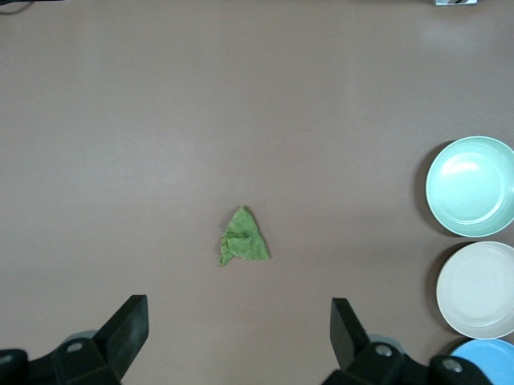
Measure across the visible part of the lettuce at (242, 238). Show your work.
True size ≈ 10.1 cm
Opposite edges: (238, 209), (245, 259)
Apparent size = √((245 - 238)² + (259 - 209)²) = 50 px
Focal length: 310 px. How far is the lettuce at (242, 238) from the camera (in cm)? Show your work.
Distance = focal length × true size / apparent size = 310 × 10.1 / 50 = 62.6 cm
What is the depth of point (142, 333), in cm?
14.5
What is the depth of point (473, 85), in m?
0.619
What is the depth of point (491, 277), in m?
0.626
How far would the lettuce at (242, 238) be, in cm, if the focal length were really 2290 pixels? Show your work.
Distance = focal length × true size / apparent size = 2290 × 10.1 / 50 = 462.6 cm
